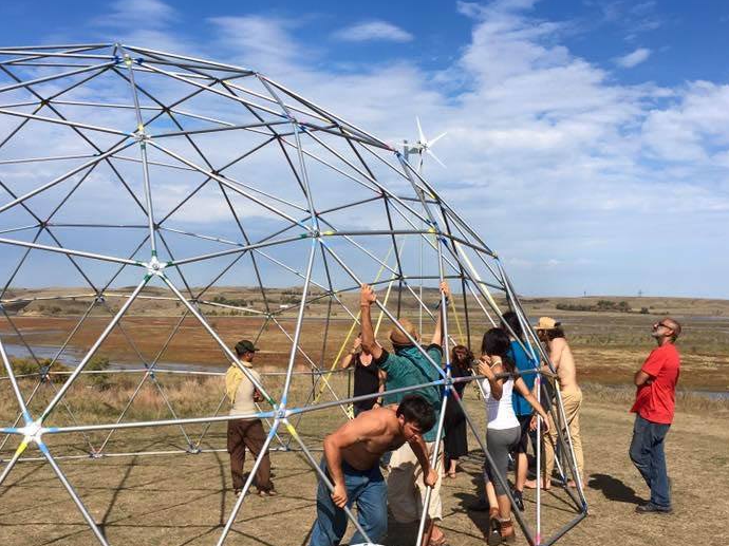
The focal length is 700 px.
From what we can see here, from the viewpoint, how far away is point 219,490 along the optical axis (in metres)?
11.3

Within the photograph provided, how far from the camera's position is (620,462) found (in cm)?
1303

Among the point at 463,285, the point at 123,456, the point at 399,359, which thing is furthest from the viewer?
the point at 123,456

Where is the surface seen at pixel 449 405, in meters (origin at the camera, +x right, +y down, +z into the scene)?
(1.18, 1.84, 9.79)

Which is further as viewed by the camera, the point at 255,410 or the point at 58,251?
the point at 255,410

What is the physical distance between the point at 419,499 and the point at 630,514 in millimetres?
3529

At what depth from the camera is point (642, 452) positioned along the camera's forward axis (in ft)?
31.0

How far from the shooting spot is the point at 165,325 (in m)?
77.1

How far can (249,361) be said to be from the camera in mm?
10721

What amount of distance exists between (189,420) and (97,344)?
122 centimetres

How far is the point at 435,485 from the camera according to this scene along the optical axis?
7479 mm

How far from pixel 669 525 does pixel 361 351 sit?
181 inches

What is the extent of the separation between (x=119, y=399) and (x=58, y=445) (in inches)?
271

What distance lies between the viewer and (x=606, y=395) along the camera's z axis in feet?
73.5

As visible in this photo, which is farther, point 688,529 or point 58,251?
point 688,529

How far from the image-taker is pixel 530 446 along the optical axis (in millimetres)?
12726

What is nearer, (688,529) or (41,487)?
(688,529)

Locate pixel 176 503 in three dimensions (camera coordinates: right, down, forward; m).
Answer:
(-2.85, 3.51, 10.65)

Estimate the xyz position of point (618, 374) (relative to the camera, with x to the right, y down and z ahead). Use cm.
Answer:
(1235, 495, 3443)

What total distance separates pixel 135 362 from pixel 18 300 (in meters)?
28.9

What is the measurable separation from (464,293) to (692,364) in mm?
32915

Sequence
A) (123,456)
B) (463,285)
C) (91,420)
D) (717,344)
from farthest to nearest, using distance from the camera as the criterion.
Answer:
1. (717,344)
2. (91,420)
3. (123,456)
4. (463,285)

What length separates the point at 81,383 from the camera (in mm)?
26903
